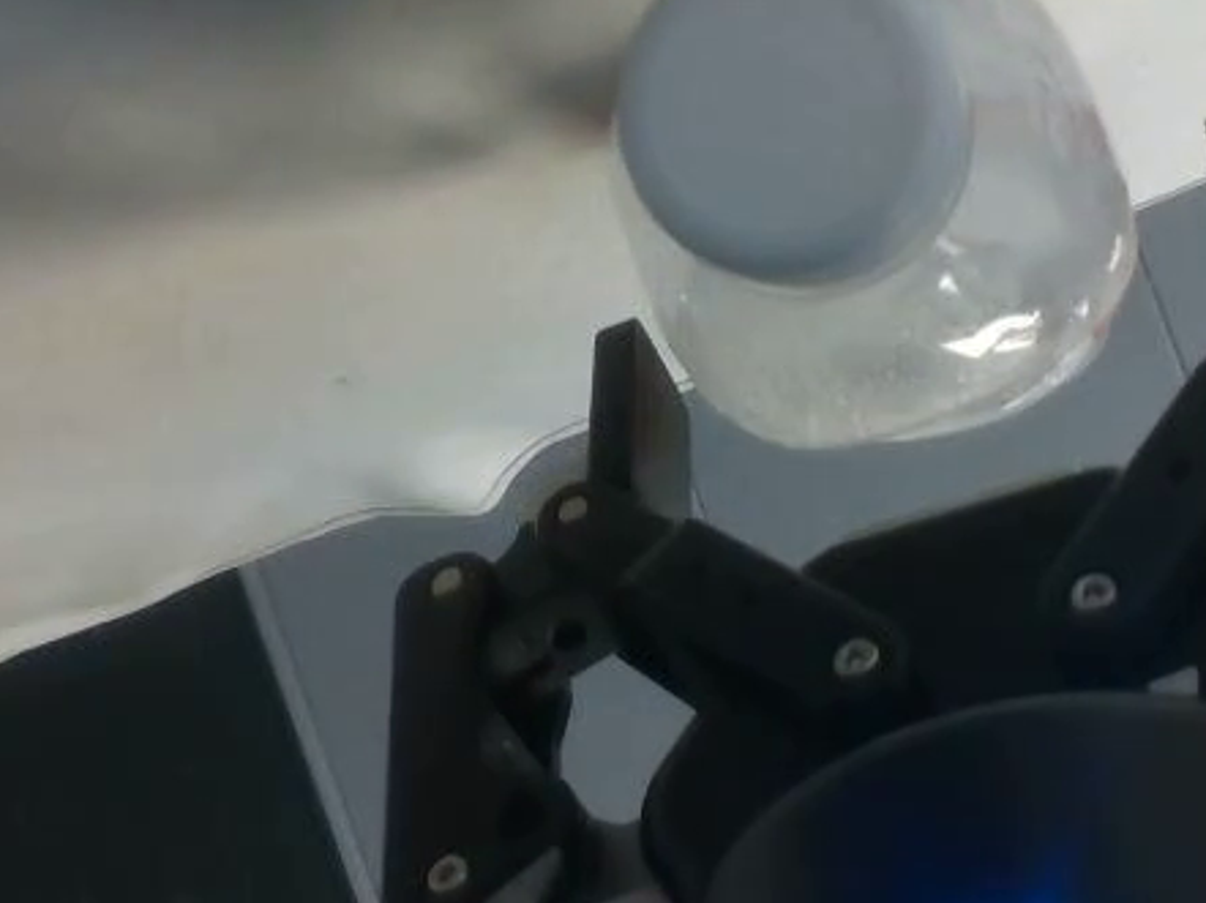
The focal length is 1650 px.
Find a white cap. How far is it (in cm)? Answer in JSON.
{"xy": [792, 99], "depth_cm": 15.2}
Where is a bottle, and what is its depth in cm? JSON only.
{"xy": [871, 192], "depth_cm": 15.2}
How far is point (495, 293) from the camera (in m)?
0.361
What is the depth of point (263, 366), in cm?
34.9
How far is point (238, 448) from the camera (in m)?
0.449
